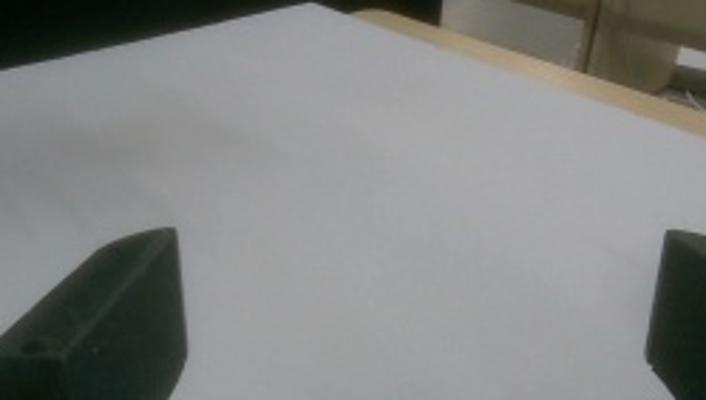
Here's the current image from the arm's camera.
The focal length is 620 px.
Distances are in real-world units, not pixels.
If I drew a straight line from the spot at pixel (338, 163) to the spot at pixel (259, 319), how long would it be?
=> Roughly 14.4 cm.
Find the depth of the spot at pixel (338, 163).
=> Roughly 39.2 cm.
the spot at pixel (259, 319) vs the spot at pixel (653, 180), which is further away
=> The spot at pixel (653, 180).
Could you estimate how far the spot at pixel (500, 287) is from the camera?
=> Roughly 29.1 cm.
Report the depth value at the spot at pixel (316, 231).
=> Roughly 33.1 cm.
Which is closest to the camera between the spot at pixel (199, 307) and the spot at pixel (296, 55)?
=> The spot at pixel (199, 307).
